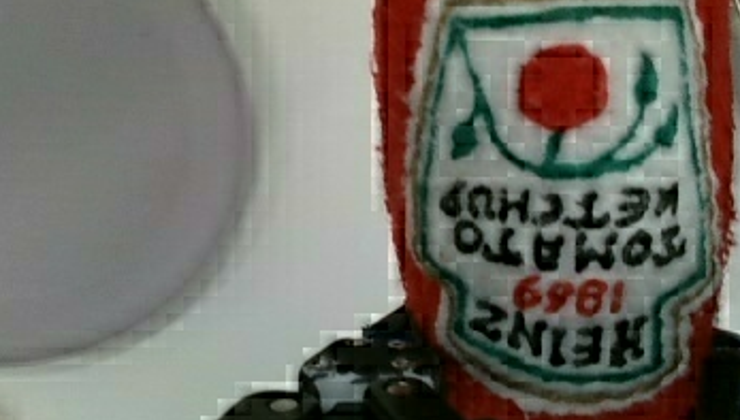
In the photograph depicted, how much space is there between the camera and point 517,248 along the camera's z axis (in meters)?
0.112

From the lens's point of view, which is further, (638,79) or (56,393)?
(56,393)

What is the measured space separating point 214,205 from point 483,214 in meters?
0.311

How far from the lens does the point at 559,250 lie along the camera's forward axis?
111mm

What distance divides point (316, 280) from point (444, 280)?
0.890ft

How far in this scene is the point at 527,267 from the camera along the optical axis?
11.3 centimetres

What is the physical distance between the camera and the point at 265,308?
1.274 ft

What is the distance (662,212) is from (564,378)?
0.034 m

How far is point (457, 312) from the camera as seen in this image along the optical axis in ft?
0.386

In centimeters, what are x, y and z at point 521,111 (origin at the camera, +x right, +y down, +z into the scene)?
(2.5, -1.6, 10.6)

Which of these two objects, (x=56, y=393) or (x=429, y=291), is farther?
(x=56, y=393)

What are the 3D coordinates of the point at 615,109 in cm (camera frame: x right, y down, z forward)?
(4.0, -1.6, 10.5)

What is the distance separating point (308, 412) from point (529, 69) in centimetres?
6.5

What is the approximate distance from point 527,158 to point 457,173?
12 mm

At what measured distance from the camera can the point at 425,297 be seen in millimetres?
120

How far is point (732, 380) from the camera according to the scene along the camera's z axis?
121 mm

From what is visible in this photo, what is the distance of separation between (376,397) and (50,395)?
373 mm

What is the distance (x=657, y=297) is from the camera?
0.114 metres

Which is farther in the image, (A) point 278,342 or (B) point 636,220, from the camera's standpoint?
(A) point 278,342

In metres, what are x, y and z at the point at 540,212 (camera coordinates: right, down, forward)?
(0.029, 0.000, 0.110)

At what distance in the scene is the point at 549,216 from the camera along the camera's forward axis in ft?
0.360
